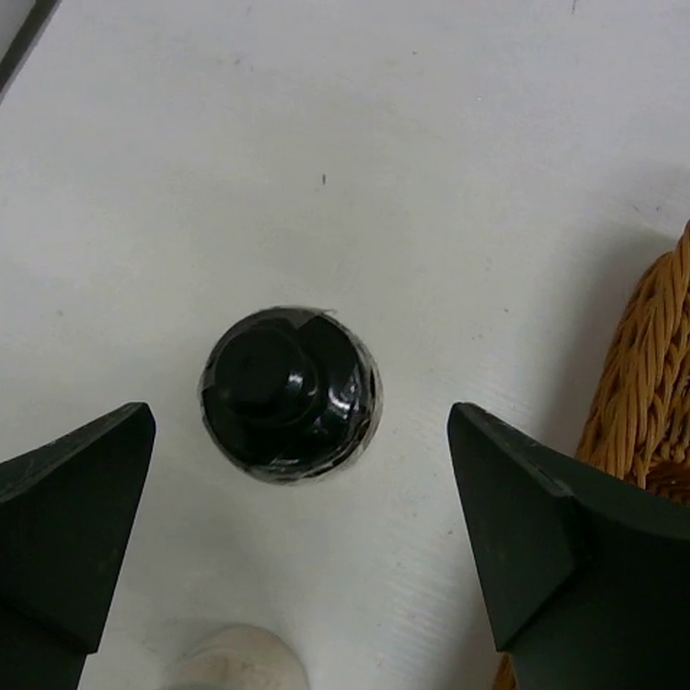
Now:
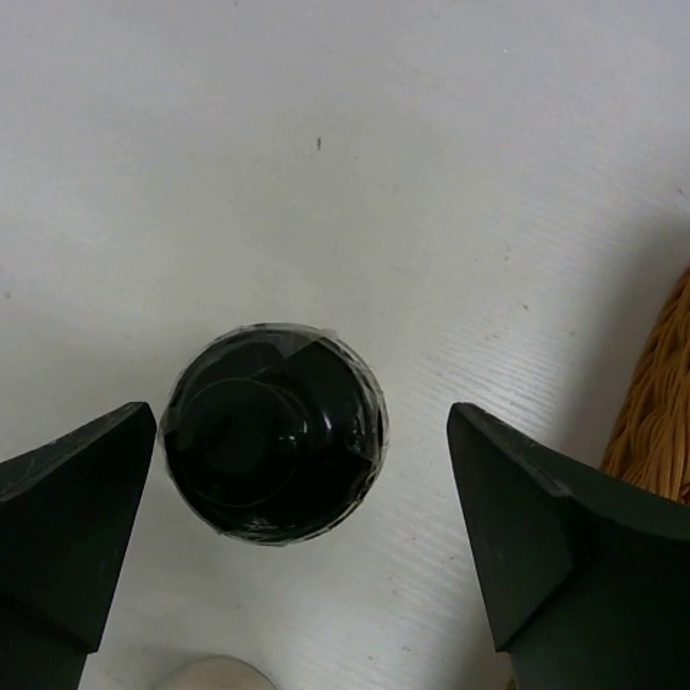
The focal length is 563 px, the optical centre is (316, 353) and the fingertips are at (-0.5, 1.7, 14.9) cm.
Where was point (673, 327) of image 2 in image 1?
[633, 322]
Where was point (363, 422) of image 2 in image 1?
[358, 378]
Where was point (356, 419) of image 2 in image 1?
[353, 376]
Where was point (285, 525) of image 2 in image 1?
[298, 458]
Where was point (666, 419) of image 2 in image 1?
[623, 393]
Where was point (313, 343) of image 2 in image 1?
[317, 317]
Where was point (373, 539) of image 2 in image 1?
[378, 516]
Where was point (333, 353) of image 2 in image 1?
[334, 326]
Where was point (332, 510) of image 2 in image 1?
[333, 444]
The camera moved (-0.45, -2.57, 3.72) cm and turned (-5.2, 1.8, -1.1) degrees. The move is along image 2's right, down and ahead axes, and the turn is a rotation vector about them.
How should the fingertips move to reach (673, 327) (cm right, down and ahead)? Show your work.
Match in image 1: (633, 322)
Lens distortion: small
With the camera's turn undone = (633, 322) rotated by (5.2, -1.8, 1.1) degrees = (614, 277)
Disparity in x = 614 - 673 = -59 px
Pixels from centre = 614 - 316 = 298 px
Depth = (focal length * move right - pixels from centre * move ahead) / disparity = (563 * (-0.45) - 298 * 3.72) / (-59) = (-253.35 - 1108.56) / (-59) = -1361.91 / (-59) = 23.1 cm
Right of the camera ≈ 14.8 cm
Down from the camera ≈ -1.1 cm
From the fingertips = (right, down, depth) - fingertips = (14.8, -1.1, 23.1) - (-0.5, 1.7, 14.9) = (15.3, -2.8, 8.2) cm
Between the fingers? no
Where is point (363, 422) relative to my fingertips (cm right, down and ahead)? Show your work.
Match in image 1: (358, 378)
Lens distortion: small
With the camera's turn undone = (358, 378) rotated by (5.2, -1.8, 1.1) degrees = (340, 327)
Disparity in y = 327 - 422 = -95 px
Pixels from centre = 327 - 353 = -26 px
Depth = (focal length * move down - pixels from centre * move ahead) / disparity = (563 * (-2.57) - (-26) * 3.72) / (-95) = (-1446.91 - (-96.72)) / (-95) = -1350.19 / (-95) = 14.2 cm
Right of the camera = (x - centre x) * depth / focal length = (363 - 316) * 14.2 / 563 = 1.2 cm
Down from the camera = (y - centre y) * depth / focal length = (422 - 353) * 14.2 / 563 = 1.7 cm
From the fingertips = (right, down, depth) - fingertips = (1.2, 1.7, 14.2) - (-0.5, 1.7, 14.9) = (1.7, 0.0, -0.7) cm
Between the fingers? yes
